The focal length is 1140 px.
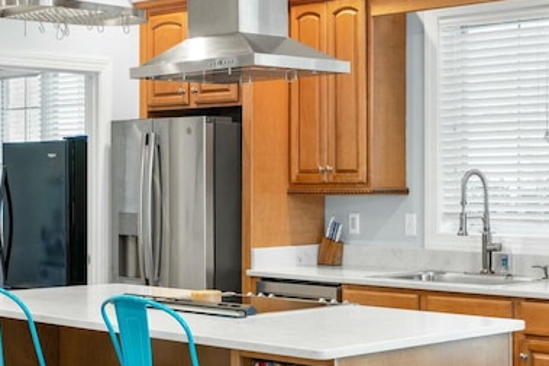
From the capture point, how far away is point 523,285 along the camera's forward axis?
516 cm

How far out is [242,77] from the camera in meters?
4.74

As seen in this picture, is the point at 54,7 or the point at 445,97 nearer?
the point at 54,7

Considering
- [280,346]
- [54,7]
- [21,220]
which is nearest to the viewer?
[280,346]

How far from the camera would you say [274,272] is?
19.7ft

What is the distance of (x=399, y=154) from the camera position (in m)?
6.19

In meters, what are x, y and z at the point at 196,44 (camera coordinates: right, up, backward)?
(-0.31, 0.56, -4.56)

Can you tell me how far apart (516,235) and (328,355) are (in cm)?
283

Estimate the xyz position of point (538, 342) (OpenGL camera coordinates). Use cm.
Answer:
(114, -69, -496)

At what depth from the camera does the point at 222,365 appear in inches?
159

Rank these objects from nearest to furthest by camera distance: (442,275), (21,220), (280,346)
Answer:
1. (280,346)
2. (442,275)
3. (21,220)

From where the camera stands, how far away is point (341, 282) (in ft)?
18.7

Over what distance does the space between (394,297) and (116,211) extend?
1.92 m

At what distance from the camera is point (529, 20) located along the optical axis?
5.74 metres

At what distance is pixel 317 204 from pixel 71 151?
60.5 inches

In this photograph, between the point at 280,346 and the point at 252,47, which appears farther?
the point at 252,47

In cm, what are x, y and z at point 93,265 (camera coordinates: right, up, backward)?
(-106, -48, -667)

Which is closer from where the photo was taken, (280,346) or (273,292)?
(280,346)

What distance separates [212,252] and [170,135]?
2.27 feet

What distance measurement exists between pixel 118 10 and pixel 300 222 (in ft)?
7.48

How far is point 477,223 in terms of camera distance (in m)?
5.98

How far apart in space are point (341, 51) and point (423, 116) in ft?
1.89

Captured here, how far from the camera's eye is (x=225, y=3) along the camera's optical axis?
4.58 m
